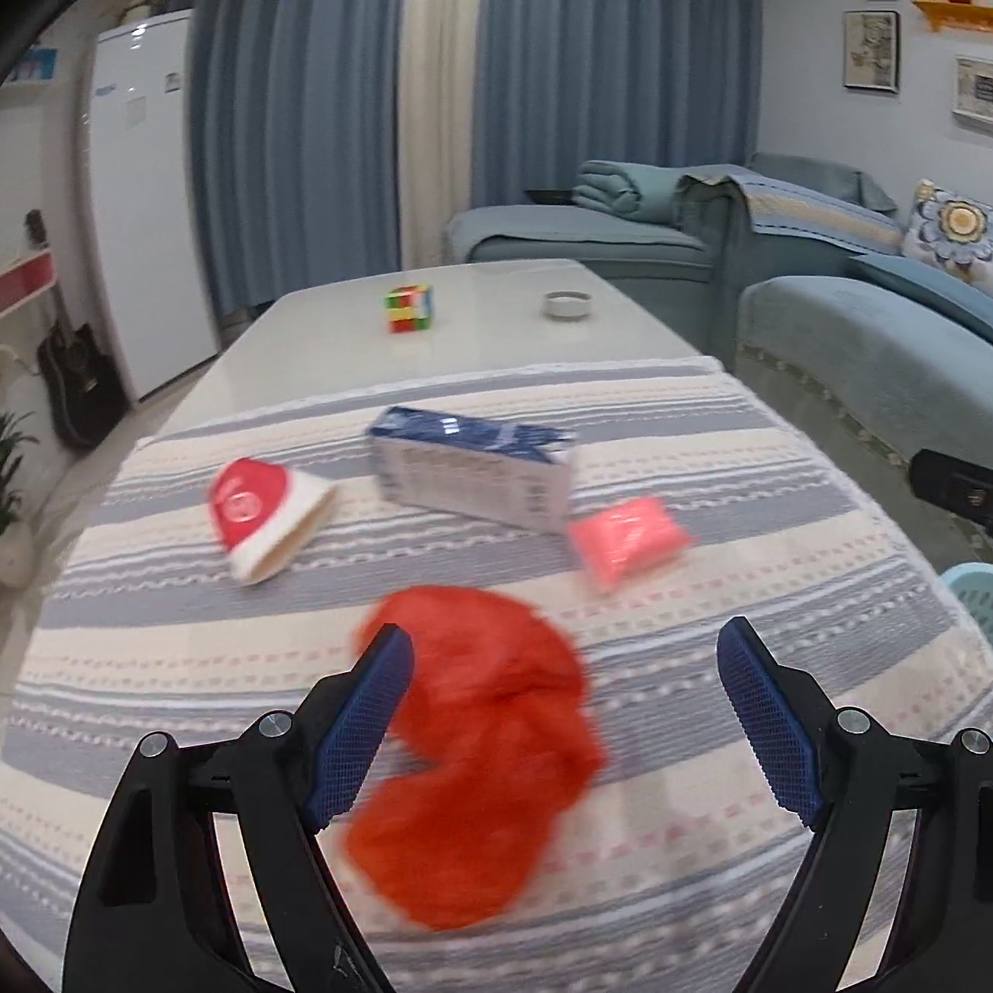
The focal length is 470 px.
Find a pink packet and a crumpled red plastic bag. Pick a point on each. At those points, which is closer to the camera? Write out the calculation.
Pink packet: at (629, 539), depth ≈ 26.3 cm
Crumpled red plastic bag: at (476, 749), depth ≈ 14.2 cm
Depths: 14.2 < 26.3
Answer: crumpled red plastic bag
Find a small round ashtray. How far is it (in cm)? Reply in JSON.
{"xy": [567, 304], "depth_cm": 63.7}
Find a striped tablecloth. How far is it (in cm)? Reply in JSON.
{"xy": [185, 688], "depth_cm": 18.5}
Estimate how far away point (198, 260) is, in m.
1.277
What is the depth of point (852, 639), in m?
0.233
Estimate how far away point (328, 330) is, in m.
0.628
